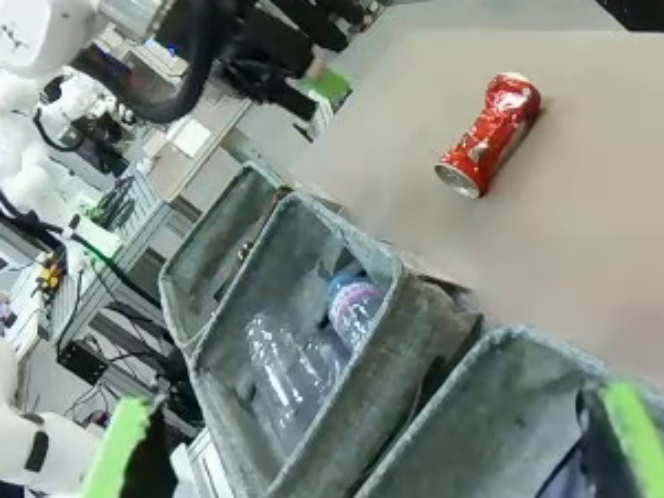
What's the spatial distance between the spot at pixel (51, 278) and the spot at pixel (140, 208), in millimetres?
474 millimetres
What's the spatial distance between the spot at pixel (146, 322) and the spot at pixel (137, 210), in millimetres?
385 millimetres
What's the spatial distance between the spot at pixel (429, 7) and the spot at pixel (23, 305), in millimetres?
2506 millimetres
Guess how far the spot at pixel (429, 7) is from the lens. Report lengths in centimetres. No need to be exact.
396 centimetres
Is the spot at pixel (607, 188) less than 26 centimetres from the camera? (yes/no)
no
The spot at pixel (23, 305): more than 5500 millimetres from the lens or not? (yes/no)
no
